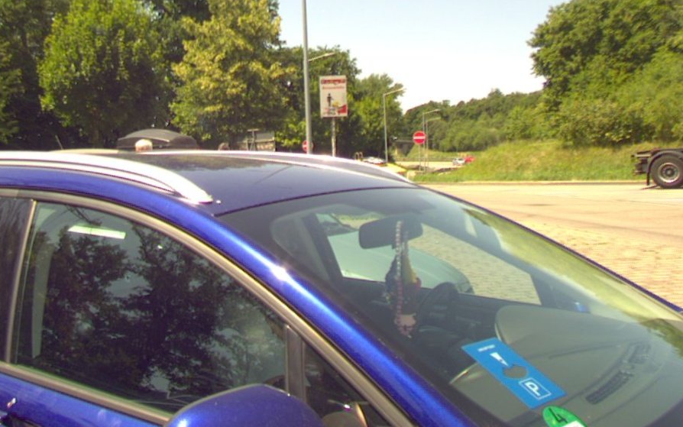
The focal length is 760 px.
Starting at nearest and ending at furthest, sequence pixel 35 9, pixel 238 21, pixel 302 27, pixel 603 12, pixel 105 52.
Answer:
1. pixel 238 21
2. pixel 302 27
3. pixel 105 52
4. pixel 35 9
5. pixel 603 12

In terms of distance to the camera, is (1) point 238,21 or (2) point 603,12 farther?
(2) point 603,12

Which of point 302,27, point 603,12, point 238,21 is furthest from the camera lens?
point 603,12

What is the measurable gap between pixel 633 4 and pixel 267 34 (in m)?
35.8

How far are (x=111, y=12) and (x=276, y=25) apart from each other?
14.2 m

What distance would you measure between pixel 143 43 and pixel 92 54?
7.93ft

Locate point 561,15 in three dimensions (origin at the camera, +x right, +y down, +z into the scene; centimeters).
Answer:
(1306, -1187, 4935)

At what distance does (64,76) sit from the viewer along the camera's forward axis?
3233cm

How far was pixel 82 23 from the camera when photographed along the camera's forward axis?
32.7 meters

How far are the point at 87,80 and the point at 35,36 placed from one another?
21.1 metres

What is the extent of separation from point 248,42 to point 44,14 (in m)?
31.9

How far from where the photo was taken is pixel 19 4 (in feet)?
141

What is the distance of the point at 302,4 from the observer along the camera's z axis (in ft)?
88.4

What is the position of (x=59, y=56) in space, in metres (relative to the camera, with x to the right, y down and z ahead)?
(-12.85, -6.94, 32.89)

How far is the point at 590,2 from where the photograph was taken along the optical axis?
167 ft

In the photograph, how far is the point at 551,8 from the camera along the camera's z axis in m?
54.6

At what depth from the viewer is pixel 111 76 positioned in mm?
32915

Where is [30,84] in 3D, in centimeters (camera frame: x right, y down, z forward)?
(-1909, -765, 4391)

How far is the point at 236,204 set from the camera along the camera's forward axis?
250 cm

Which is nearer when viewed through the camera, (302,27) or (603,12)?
(302,27)

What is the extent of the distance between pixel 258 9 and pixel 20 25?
29.4m

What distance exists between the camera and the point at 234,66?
2346 centimetres
